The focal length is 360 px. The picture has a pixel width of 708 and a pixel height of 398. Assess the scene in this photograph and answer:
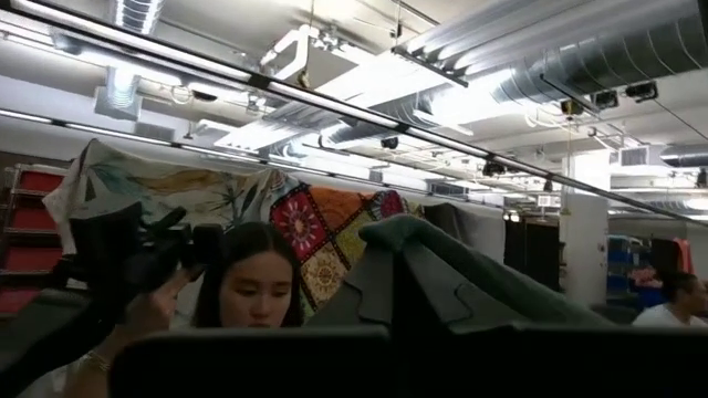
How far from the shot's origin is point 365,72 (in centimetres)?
229.0

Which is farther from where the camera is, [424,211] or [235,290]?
[424,211]

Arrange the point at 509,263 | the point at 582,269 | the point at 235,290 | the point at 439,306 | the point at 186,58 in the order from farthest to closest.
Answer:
the point at 582,269 → the point at 509,263 → the point at 186,58 → the point at 235,290 → the point at 439,306

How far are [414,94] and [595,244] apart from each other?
2.846 m

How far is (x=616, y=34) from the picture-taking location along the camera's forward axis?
176.7cm

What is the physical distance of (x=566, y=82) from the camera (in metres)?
2.102

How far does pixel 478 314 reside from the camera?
0.203 ft

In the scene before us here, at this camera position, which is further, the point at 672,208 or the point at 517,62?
the point at 672,208

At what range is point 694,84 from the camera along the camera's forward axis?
264.2 cm

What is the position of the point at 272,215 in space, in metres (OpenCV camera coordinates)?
(-0.372, 0.072, 1.670)

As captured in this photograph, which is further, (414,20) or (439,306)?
(414,20)

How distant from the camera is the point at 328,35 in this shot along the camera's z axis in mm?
2503

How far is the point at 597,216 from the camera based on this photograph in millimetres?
3974

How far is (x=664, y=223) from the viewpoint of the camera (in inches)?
159.70

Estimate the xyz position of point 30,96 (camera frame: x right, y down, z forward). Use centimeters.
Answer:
(-300.7, -96.0, 331.3)

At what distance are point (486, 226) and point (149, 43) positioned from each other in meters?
2.423

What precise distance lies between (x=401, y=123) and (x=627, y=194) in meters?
3.222

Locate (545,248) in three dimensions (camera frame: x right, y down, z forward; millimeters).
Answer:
(1669, 420, 3081)

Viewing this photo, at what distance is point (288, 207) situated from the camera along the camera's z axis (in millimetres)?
1715

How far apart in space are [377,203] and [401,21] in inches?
50.76

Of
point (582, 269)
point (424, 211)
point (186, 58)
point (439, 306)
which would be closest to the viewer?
point (439, 306)

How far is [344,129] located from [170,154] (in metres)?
1.912

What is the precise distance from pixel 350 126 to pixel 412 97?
0.858 metres
